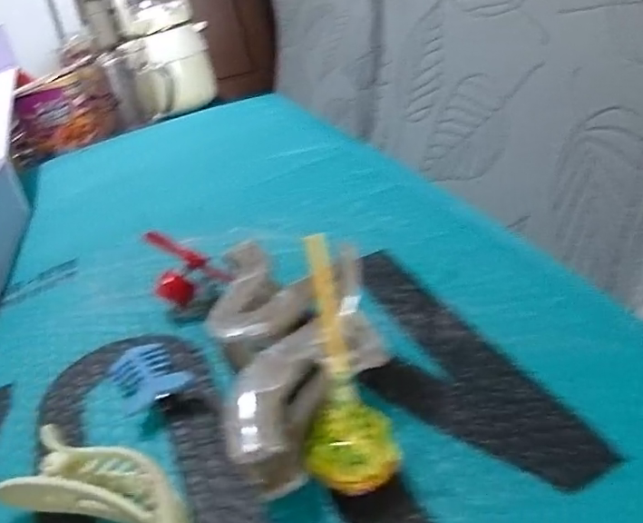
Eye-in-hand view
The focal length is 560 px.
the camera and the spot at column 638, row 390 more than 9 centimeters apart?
Yes
